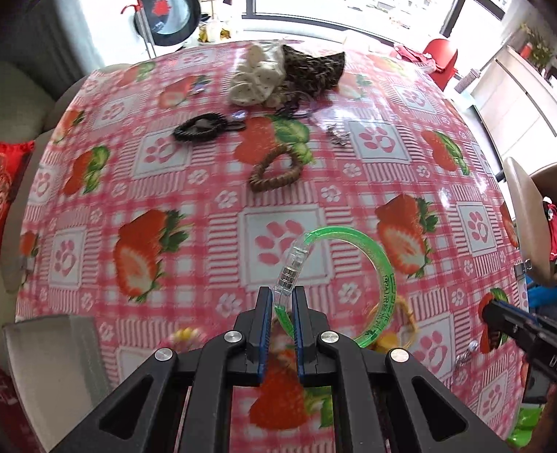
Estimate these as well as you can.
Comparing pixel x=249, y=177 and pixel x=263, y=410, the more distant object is pixel x=249, y=177.
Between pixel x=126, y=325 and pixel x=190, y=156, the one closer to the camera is pixel x=126, y=325.
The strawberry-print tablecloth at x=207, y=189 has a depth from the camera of 8.2 inches.
